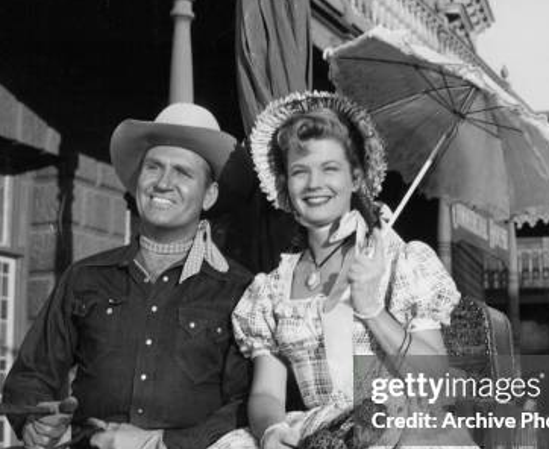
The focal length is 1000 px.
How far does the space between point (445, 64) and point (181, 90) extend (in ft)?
5.74

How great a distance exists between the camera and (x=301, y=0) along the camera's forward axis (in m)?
3.50

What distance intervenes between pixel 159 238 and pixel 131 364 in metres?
0.37

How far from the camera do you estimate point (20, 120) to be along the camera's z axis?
5761 millimetres

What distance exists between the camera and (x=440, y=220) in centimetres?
700

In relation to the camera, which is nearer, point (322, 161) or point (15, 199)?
point (322, 161)

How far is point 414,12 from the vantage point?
7543 millimetres

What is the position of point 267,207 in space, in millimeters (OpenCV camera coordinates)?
(-22, -55, 3192)

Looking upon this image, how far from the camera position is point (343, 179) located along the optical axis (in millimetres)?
2523

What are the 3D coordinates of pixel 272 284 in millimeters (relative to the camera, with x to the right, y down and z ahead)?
(-6, 152, 2533)

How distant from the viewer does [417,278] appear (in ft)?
7.76

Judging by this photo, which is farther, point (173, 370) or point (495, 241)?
point (495, 241)

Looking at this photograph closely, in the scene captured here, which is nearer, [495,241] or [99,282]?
[99,282]

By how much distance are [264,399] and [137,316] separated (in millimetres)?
458

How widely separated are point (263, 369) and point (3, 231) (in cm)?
378

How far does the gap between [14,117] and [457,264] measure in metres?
4.47

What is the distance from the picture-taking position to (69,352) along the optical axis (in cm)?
270

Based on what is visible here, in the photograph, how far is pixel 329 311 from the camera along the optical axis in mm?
2440

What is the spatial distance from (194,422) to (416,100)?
1191 millimetres

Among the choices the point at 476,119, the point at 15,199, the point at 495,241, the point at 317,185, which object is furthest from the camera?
the point at 495,241

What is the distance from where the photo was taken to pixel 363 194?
2.64m

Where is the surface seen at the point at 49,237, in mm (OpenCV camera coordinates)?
(-1343, 77, 5955)

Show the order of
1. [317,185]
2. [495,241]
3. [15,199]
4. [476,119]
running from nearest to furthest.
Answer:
[317,185] < [476,119] < [15,199] < [495,241]
